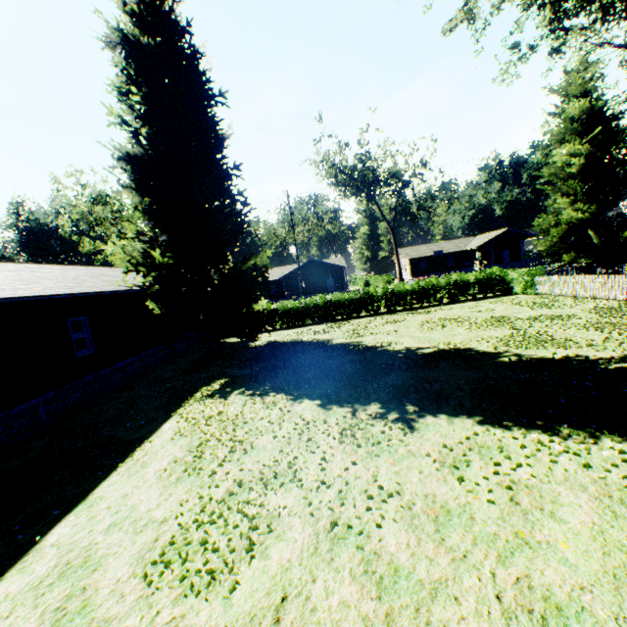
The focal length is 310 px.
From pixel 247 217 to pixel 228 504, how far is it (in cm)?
1550

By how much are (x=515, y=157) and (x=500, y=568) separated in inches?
3451

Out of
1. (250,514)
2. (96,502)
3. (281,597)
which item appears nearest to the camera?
(281,597)

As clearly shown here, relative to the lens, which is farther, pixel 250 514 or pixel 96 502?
pixel 96 502

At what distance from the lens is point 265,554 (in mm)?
4363

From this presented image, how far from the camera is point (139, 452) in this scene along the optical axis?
26.3 ft

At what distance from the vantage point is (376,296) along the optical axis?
83.1ft

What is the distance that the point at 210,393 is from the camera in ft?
39.0

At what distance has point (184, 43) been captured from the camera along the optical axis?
601 inches

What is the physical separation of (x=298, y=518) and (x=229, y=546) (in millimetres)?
1061

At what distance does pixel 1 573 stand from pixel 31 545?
51 cm

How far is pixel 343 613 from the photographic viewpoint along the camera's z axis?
345 cm

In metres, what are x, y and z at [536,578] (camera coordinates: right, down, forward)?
(2.49, 2.96, 3.50)

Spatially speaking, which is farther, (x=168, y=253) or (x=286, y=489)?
(x=168, y=253)

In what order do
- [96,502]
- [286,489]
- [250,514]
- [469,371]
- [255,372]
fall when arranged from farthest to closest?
[255,372]
[469,371]
[96,502]
[286,489]
[250,514]

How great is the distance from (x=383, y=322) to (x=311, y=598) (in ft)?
58.8

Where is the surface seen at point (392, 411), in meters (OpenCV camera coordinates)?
(2.02, 2.52, 8.03)

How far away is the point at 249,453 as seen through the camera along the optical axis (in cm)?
713

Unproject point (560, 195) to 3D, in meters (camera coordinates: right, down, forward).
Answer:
(19.66, -9.38, 24.92)

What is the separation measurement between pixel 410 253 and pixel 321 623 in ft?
198

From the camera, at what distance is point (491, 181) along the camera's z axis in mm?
68000

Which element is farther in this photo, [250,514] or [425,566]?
[250,514]

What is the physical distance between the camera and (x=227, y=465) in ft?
21.8
